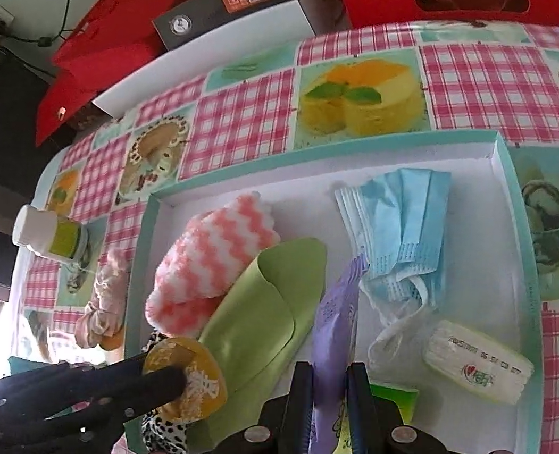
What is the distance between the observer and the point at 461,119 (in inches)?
8.54

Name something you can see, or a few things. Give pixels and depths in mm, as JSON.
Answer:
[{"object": "pink-and-white fluffy cloth", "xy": [214, 251], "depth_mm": 198}, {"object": "white tissue pack", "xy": [480, 363], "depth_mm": 102}, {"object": "white bottle", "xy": [49, 235], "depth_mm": 333}, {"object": "round yellow packet", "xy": [192, 373], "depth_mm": 162}, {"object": "green folded cloth", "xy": [267, 315], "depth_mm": 201}, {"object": "purple sachet", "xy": [336, 326], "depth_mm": 111}]

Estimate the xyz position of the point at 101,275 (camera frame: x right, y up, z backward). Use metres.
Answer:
(-0.190, -0.043, -0.308)

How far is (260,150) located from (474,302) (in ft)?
0.697

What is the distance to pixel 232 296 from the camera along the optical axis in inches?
7.56

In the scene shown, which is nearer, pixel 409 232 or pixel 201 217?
pixel 409 232

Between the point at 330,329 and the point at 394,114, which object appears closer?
the point at 330,329

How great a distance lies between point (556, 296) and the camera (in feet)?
0.470

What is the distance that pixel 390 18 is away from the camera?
0.341 m

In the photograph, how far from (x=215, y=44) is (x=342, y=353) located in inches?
17.01

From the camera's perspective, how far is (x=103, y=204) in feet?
1.296

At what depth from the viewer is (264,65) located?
0.339 meters

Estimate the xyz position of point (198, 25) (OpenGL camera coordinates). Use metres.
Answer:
(-0.118, 0.278, -0.376)

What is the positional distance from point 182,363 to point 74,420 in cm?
7.1

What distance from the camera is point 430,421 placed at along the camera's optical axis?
14.8 centimetres

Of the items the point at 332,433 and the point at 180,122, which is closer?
the point at 332,433

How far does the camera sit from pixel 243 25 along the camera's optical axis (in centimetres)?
36.8

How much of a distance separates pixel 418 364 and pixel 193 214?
22.4cm
